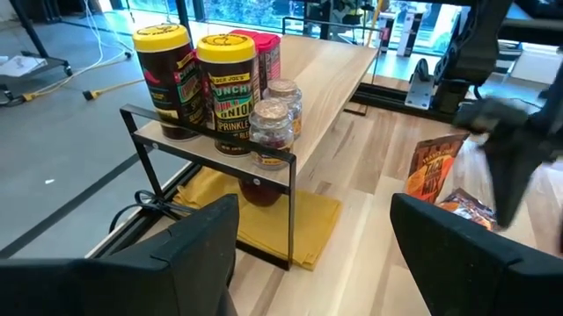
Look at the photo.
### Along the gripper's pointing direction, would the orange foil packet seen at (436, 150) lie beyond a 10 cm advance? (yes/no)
yes

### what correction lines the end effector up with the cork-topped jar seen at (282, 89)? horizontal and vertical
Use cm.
left: 1.2 cm / up: 2.6 cm

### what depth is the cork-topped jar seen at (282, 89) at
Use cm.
approx. 28.2 cm

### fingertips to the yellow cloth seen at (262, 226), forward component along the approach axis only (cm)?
approx. 24.3 cm

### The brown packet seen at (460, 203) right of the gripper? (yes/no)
yes

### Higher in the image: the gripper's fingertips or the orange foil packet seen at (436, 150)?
the orange foil packet seen at (436, 150)

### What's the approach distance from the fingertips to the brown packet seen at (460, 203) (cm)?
approx. 28.2 cm

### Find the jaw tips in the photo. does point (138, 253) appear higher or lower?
lower

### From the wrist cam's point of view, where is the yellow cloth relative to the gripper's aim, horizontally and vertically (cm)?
left: 4.1 cm / down: 16.5 cm

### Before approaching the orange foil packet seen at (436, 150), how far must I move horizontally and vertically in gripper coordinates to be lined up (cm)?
right: 18.5 cm / down: 5.6 cm

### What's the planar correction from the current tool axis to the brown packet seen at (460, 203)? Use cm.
right: 25.4 cm / down: 14.9 cm

